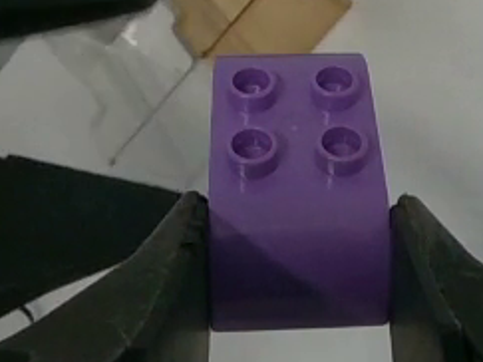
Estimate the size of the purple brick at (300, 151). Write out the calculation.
Actual size ~ 5.2 cm
Opposite edges: (300, 56), (300, 327)
Size in pixels = 327 - 56 = 271 px
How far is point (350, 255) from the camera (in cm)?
13.0
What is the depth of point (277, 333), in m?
0.41
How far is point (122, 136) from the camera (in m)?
0.54
